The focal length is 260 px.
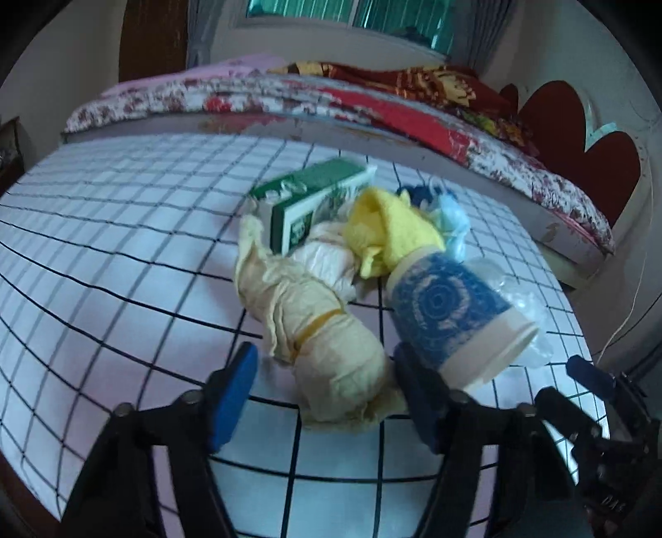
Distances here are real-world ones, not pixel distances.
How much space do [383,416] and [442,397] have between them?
48 mm

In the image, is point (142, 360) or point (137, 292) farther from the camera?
point (137, 292)

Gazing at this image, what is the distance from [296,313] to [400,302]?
0.064 metres

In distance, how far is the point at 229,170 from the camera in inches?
10.96

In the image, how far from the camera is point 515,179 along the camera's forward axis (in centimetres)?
40.9

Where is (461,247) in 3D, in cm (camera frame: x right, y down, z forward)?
(11.5, -3.0, 18.8)

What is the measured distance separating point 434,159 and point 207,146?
40.8 centimetres

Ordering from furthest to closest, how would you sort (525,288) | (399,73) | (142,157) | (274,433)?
(399,73) → (142,157) → (525,288) → (274,433)

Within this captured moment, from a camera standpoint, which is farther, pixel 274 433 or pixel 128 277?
pixel 128 277

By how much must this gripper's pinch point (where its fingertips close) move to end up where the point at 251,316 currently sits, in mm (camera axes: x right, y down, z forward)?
(-45, -13, 24)

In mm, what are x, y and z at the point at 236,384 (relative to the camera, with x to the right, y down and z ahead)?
(-32, 38, 85)

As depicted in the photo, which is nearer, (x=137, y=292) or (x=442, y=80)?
(x=137, y=292)

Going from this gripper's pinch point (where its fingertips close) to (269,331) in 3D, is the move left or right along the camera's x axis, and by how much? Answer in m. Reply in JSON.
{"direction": "left", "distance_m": 0.025}

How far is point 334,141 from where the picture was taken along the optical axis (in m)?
0.417

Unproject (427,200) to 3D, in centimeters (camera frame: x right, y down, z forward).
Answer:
(7.9, -6.3, 17.5)

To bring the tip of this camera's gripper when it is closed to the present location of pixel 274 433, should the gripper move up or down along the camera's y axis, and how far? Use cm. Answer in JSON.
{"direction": "down", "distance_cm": 4.2}

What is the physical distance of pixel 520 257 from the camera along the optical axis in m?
0.266

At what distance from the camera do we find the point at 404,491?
94 millimetres

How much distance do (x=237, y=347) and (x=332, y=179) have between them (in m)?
0.138

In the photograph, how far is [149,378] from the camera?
0.112m

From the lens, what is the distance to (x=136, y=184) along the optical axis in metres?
0.235

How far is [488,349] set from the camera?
0.299ft

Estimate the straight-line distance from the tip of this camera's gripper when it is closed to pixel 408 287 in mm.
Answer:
59

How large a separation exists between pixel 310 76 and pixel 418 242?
1.046 metres

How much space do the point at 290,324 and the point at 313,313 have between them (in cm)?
1.2

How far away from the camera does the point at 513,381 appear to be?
0.144 meters

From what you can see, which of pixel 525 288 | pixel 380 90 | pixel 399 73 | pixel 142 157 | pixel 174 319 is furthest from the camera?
pixel 399 73
